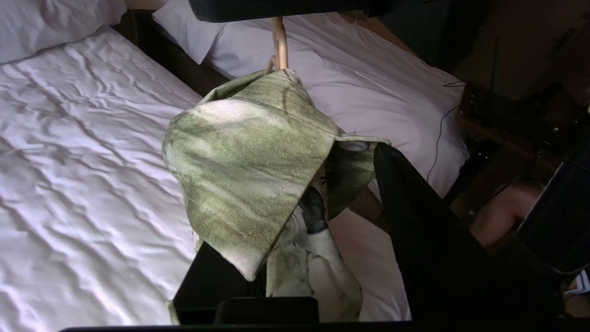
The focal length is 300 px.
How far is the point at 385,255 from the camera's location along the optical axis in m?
0.612

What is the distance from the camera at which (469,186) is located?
3.954ft

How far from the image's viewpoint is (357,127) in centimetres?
122.5

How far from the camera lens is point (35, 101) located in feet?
2.069

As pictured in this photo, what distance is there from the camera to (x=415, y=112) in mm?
1214

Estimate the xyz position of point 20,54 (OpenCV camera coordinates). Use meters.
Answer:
(-0.664, -0.277, 0.709)

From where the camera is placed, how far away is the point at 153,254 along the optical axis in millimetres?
463

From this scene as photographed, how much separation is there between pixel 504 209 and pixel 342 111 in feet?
2.500

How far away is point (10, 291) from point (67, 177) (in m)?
0.205

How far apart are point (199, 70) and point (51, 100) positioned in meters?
1.071

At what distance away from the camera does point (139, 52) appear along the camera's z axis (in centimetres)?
94.5

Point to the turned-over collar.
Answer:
(239,152)

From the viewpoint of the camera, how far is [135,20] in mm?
1458

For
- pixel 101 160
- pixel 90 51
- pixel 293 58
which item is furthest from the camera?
pixel 293 58

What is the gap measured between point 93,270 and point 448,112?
50.84 inches

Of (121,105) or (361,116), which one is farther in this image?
(361,116)

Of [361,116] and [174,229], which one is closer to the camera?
[174,229]

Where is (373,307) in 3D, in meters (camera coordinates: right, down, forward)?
(0.137, 0.241, 0.516)
